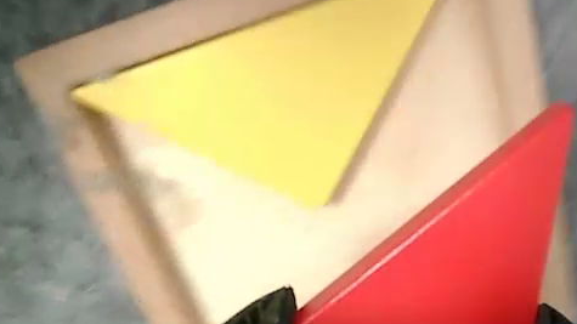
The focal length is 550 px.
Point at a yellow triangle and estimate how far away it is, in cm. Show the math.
Position in the image: (275, 100)
Edges: (261, 22), (326, 201)
Size in pixels = sqrt((326 - 261)^2 + (201 - 22)^2) = 190 px
Real size: about 4.8 cm
Depth = focal length * real size / size in pixels = 550 * 4.8 / 190 = 13.9 cm
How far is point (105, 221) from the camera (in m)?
0.148
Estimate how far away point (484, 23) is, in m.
0.143
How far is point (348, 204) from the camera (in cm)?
16.0
